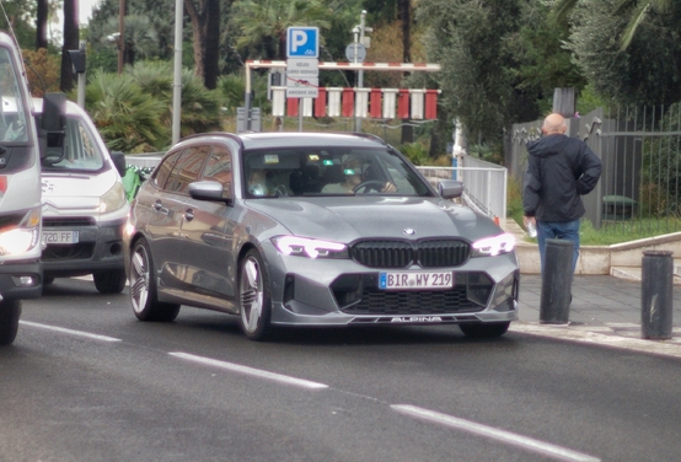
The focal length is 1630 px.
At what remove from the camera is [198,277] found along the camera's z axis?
40.8 ft

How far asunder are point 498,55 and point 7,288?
22.4 m

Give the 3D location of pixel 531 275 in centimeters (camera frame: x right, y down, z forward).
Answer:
(221, 52, 1881)

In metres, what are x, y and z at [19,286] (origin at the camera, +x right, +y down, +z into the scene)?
(-2.15, 0.37, 10.85)

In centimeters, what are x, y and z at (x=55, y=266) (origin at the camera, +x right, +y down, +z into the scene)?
(-280, 34, 1598)

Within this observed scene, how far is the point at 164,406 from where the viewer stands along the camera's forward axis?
8621 millimetres

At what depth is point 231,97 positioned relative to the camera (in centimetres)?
5317

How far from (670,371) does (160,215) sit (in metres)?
4.87

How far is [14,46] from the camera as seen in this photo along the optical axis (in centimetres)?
1166

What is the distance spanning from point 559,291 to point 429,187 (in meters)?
1.43

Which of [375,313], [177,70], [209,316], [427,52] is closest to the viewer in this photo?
[375,313]

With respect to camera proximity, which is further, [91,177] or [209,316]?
[91,177]

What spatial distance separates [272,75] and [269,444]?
22419 mm

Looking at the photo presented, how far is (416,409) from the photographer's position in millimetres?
8448

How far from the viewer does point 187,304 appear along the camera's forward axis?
12752mm

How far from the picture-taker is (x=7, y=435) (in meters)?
7.70

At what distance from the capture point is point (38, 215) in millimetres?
11013

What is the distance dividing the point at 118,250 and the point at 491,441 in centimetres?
942

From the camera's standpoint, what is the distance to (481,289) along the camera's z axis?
11.3 m

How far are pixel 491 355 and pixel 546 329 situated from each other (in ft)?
6.25

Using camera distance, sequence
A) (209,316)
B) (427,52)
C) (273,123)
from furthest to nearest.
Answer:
(273,123) → (427,52) → (209,316)

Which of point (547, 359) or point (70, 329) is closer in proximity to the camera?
point (547, 359)

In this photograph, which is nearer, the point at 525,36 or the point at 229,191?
the point at 229,191
